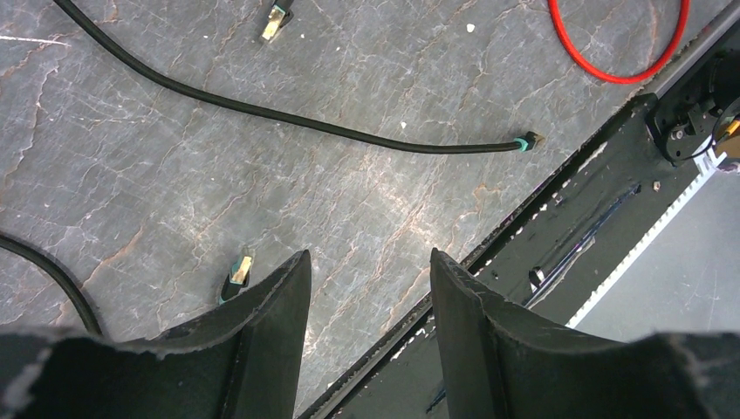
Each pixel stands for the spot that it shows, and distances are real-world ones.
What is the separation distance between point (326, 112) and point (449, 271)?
0.631 feet

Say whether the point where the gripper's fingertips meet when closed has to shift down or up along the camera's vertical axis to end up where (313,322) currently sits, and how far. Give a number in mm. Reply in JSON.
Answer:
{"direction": "down", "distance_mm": 68}

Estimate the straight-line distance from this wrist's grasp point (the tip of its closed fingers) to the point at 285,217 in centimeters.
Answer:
14.2

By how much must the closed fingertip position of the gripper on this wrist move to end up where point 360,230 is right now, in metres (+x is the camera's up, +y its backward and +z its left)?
(0.003, -0.146, 0.010)

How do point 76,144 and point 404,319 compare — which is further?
point 404,319

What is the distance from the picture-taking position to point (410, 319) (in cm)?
32.0

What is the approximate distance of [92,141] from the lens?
23.1cm

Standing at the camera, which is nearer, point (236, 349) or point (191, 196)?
point (236, 349)

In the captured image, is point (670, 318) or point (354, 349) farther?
point (670, 318)

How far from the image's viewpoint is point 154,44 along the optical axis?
0.772 feet

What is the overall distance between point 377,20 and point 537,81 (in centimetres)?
15.4

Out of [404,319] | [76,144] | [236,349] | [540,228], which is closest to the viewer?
[236,349]

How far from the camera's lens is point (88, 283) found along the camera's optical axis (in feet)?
0.787

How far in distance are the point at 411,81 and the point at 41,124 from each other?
0.793ft

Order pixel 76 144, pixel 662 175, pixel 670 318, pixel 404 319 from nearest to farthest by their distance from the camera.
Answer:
pixel 76 144, pixel 404 319, pixel 662 175, pixel 670 318

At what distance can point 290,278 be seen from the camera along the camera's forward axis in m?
0.109

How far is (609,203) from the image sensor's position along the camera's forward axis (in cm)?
37.5

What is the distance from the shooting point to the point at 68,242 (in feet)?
0.766

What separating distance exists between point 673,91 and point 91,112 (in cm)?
50.0

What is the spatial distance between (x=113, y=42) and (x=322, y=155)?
143 mm

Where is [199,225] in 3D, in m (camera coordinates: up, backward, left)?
(-0.010, -0.257, 0.121)

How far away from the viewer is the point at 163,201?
0.248m

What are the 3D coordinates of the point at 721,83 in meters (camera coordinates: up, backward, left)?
(0.128, -0.374, -0.344)

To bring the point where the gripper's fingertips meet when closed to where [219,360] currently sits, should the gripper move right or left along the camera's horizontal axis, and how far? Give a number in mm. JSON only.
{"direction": "left", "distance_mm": 22}

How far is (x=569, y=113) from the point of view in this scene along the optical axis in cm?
34.7

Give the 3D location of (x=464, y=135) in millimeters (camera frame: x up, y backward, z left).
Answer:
(63, -315, -73)

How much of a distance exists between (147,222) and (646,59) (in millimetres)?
462
